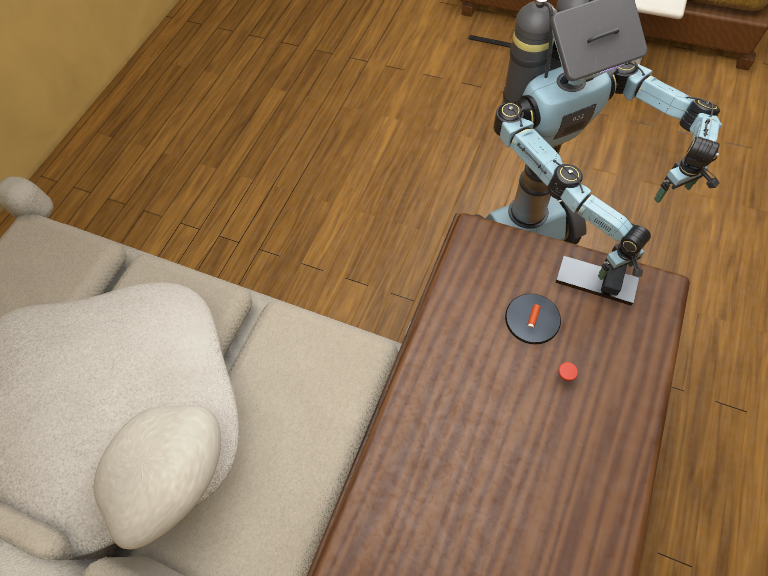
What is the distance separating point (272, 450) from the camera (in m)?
2.003

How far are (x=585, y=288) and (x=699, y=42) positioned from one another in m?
2.531

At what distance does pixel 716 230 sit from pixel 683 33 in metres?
1.422

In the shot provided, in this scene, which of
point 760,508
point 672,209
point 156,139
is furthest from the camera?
point 156,139

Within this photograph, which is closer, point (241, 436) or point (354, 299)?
point (241, 436)

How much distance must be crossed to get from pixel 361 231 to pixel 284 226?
1.547 feet

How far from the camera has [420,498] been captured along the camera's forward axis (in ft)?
5.520

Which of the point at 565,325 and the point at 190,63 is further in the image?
the point at 190,63

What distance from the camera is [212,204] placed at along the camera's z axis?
3.254 meters

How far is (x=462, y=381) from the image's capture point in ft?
6.044

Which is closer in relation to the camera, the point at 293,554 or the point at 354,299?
the point at 293,554

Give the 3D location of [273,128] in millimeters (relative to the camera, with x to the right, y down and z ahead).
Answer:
(-742, -1071, 3498)

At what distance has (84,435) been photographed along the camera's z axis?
178.2 centimetres

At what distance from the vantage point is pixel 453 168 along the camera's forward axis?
3.235 m

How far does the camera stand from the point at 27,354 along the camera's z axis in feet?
6.309

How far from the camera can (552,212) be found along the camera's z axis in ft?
8.544

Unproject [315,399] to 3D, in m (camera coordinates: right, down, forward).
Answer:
(-0.273, 0.445, 2.079)

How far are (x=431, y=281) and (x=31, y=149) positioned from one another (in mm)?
2984

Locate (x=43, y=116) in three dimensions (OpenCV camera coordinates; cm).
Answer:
(-223.8, -112.7, 342.2)

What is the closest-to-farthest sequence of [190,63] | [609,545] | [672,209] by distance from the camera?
[609,545], [672,209], [190,63]

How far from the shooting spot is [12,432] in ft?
5.869

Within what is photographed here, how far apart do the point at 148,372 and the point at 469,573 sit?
1.273 m

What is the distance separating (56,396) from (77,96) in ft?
8.698
